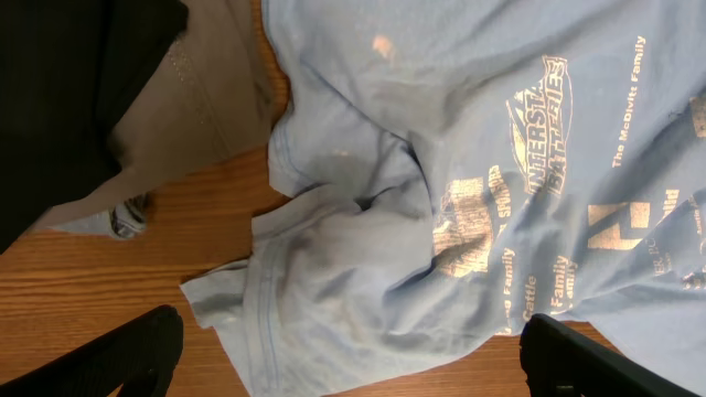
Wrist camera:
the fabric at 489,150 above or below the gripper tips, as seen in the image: above
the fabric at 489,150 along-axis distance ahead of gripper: 20.0 cm
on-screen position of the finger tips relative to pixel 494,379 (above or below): above
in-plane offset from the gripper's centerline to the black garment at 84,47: left by 12.2 cm, up by 6.3 cm
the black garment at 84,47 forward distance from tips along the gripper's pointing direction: 10.4 cm
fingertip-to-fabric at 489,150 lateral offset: right by 10.7 cm
